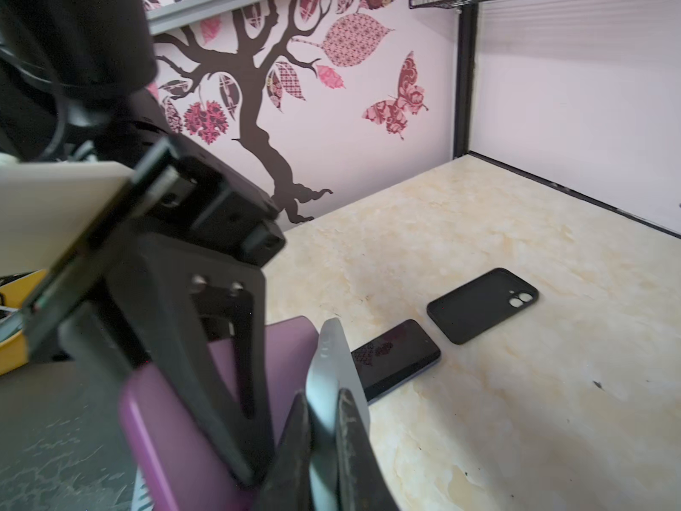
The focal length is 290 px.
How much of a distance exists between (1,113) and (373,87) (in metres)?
0.675

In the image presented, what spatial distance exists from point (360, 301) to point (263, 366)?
38.8 cm

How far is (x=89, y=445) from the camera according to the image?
1.281 feet

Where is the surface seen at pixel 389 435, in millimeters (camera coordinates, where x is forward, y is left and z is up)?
(342, -55, -193)

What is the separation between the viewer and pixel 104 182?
92 mm

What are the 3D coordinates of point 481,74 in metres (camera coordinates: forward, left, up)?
(0.717, -0.349, 0.423)

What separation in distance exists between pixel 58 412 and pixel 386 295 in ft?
1.819

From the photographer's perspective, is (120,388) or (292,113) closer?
(120,388)

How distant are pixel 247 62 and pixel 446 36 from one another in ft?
1.575

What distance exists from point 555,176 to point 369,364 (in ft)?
1.903

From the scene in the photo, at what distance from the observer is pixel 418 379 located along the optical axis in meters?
0.385

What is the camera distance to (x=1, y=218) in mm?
71

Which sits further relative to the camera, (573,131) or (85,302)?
(573,131)

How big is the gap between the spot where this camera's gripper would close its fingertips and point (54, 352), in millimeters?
101

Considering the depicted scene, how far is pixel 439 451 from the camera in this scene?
324 mm

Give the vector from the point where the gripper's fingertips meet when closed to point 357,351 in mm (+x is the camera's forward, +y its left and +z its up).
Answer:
(326, -30, -83)

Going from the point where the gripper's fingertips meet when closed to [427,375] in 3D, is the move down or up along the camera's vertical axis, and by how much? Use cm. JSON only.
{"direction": "down", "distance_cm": 9.9}

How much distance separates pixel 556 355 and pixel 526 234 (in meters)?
0.233

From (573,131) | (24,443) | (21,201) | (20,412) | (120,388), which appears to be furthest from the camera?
(573,131)

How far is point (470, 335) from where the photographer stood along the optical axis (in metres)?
0.412

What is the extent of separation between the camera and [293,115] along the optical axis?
639 millimetres

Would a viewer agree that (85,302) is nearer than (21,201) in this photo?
No

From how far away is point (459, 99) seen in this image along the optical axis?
766mm

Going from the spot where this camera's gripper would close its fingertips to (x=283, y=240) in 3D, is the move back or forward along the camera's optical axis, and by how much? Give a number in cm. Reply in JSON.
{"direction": "forward", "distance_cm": 4.6}

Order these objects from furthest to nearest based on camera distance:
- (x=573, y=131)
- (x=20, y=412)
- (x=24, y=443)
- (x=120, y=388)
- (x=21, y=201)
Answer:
(x=573, y=131), (x=20, y=412), (x=24, y=443), (x=120, y=388), (x=21, y=201)

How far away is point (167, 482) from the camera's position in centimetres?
7.4

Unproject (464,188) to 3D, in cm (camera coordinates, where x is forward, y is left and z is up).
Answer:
(68.8, -29.0, 15.1)
